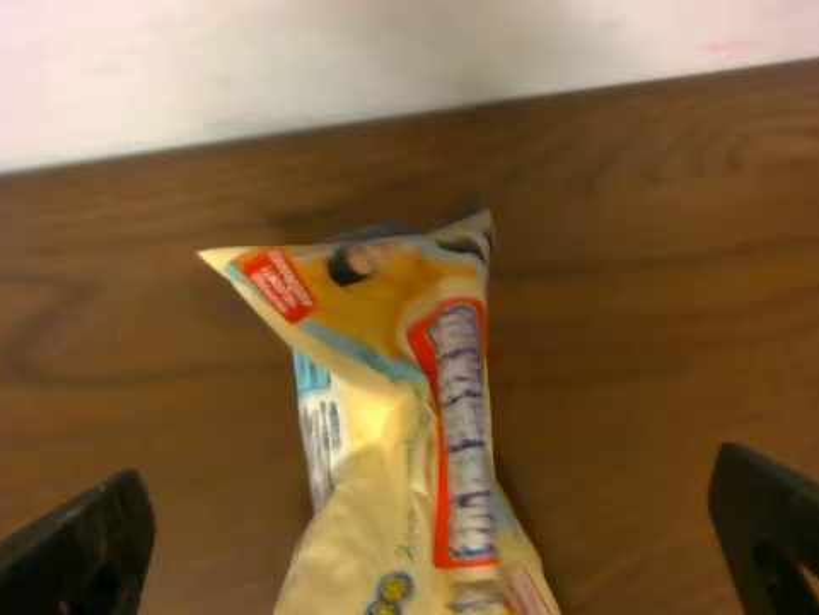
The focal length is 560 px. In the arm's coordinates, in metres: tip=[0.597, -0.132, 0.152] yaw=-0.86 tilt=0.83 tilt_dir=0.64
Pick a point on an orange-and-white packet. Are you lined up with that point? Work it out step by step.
Orange-and-white packet: pixel (389, 409)
Where the gripper would land, going straight down: (387, 525)
Offset right in the image: about -0.002 m
Offset up in the image: about 0.037 m
Image right, in the arm's axes = (cos(yaw), sin(yaw)) = (cos(-0.86), sin(-0.86)) = (0.652, -0.758)
Image up, in the arm's axes = (-sin(yaw), cos(yaw)) = (0.758, 0.652)
Move = offset right * image right + offset up * image up = -0.002 * (0.652, -0.758) + 0.037 * (0.758, 0.652) = (0.027, 0.026) m
Target = tip + move = (0.597, -0.132) + (0.027, 0.026) = (0.624, -0.106) m
Length of the move = sqrt(0.027^2 + 0.026^2) = 0.037 m
Lined up (within 0.02 m)? 0.037 >= 0.02, so no
